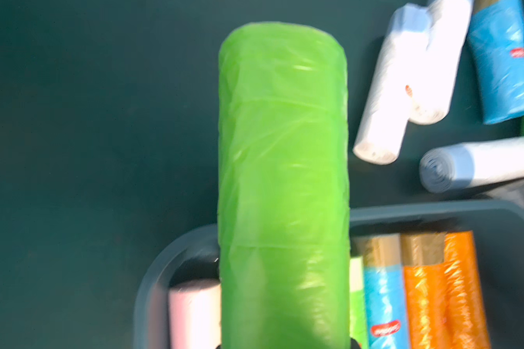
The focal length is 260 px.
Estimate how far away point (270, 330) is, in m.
0.072
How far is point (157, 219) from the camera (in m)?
0.227
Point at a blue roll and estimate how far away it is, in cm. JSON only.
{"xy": [496, 37], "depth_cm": 28.8}
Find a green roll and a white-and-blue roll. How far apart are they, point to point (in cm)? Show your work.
Green roll: pixel (283, 208), depth ≈ 7.5 cm
White-and-blue roll: pixel (468, 164), depth ≈ 26.6 cm
Gap across the image ≈ 19.1 cm
Depth gap = 26.6 - 7.5 = 19.1 cm
Distance = sqrt(gap across the image^2 + depth gap^2) = sqrt(19.1^2 + 19.1^2) = 27.0 cm
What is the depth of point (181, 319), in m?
0.190
